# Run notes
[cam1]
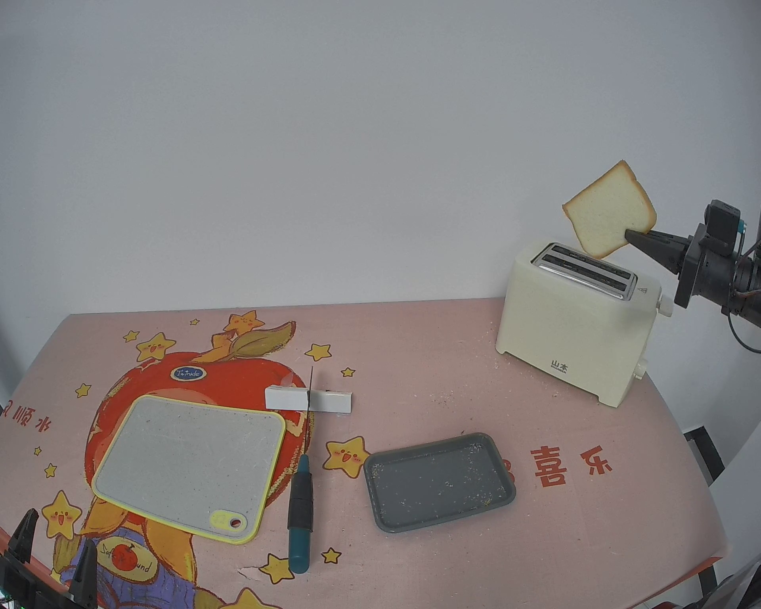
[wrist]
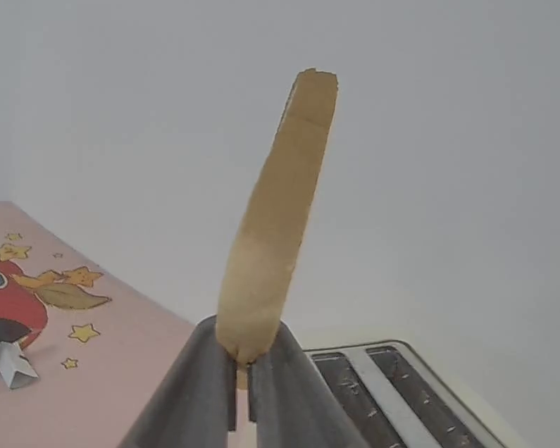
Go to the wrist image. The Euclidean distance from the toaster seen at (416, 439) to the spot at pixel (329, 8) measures 38.5 cm.
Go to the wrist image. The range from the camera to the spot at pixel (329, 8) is 34.8 cm.
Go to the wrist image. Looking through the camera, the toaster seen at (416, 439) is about 19.4 cm away.
